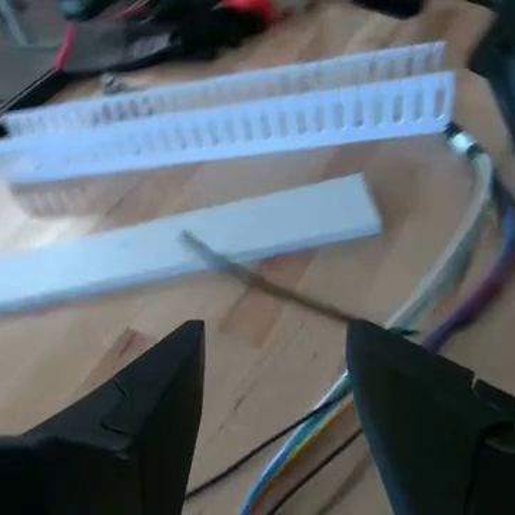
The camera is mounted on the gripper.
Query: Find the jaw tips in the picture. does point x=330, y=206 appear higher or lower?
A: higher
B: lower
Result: A
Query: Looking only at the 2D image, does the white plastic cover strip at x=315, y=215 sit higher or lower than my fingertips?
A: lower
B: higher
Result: B
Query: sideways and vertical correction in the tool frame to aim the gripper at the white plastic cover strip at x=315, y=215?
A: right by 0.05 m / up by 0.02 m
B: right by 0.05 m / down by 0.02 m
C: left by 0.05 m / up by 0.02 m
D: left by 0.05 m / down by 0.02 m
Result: B
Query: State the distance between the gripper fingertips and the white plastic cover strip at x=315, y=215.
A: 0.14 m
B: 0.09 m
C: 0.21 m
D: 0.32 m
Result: C
